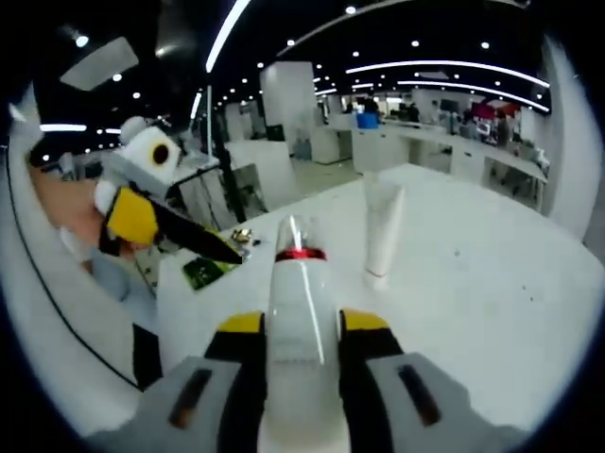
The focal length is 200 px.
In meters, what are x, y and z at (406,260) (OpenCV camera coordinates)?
(0.204, 0.071, 0.355)

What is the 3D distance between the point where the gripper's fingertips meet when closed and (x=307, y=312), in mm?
36

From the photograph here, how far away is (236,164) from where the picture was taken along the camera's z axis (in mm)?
1818

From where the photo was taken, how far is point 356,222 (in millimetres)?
501

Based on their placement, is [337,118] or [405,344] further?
[337,118]

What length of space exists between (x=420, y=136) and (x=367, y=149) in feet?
2.74

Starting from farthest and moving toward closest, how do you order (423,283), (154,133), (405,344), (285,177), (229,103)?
(229,103) → (285,177) → (423,283) → (405,344) → (154,133)

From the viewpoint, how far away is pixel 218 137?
682 mm

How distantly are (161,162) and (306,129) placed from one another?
4.16m

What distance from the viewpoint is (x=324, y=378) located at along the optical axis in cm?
7.0

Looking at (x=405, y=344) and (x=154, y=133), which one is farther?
(x=405, y=344)

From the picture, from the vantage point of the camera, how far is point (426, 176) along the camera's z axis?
2.408 ft

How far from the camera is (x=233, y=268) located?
1.326ft

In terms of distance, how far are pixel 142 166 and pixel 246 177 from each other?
2099mm

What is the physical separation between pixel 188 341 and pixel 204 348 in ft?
0.12

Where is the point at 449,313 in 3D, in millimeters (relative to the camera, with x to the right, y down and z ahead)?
(232, 143, 228)

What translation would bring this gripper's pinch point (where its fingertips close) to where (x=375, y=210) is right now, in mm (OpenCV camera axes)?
(85, -73, 126)

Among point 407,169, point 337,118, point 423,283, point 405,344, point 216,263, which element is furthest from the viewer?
point 337,118

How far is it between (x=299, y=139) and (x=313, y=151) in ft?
2.28

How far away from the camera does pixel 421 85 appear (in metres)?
3.88

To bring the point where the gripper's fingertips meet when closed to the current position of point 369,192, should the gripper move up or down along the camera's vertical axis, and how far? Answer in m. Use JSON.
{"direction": "up", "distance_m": 0.098}

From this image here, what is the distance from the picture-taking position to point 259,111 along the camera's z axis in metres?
4.80

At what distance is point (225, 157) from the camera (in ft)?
2.40

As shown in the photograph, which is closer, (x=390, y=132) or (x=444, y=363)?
(x=444, y=363)

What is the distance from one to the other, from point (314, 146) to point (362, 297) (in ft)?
12.22

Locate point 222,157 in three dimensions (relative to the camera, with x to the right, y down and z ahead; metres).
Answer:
(-0.329, -0.273, 0.723)

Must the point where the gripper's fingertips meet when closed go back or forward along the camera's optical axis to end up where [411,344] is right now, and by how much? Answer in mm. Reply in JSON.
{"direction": "forward", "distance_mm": 79}
